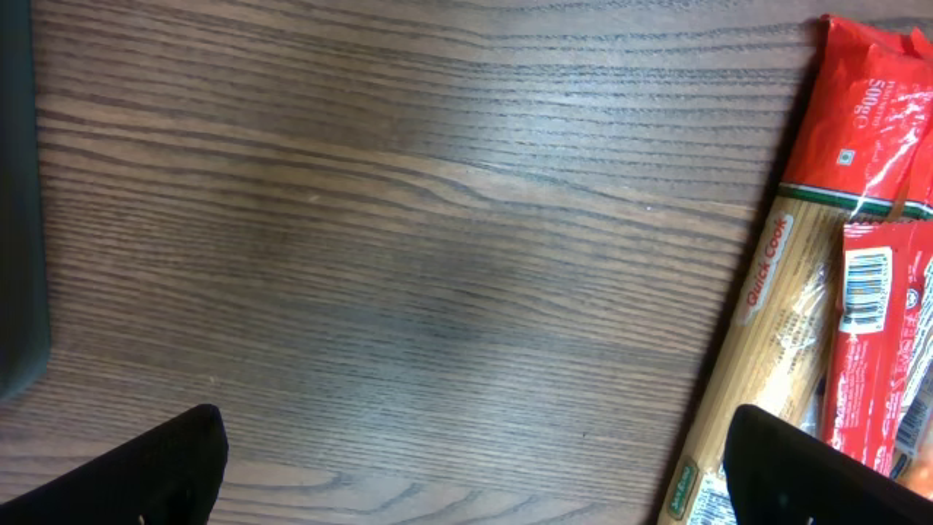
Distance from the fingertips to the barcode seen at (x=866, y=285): 17.1 centimetres.
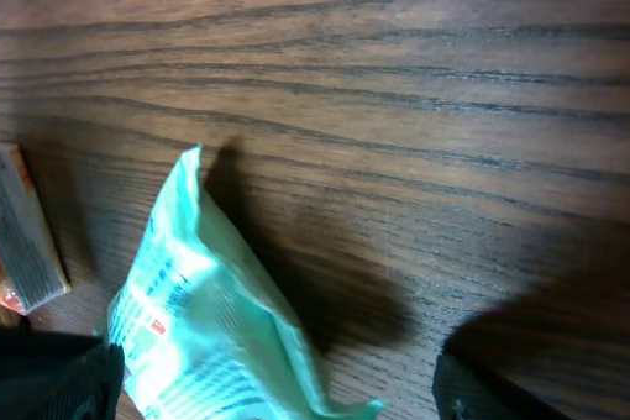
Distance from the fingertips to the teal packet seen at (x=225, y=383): 2.2 centimetres.
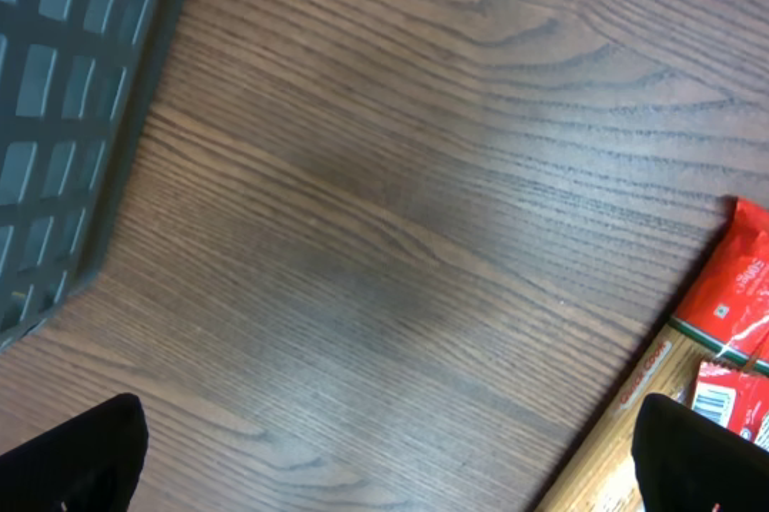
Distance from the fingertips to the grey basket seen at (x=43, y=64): 17.5 centimetres.
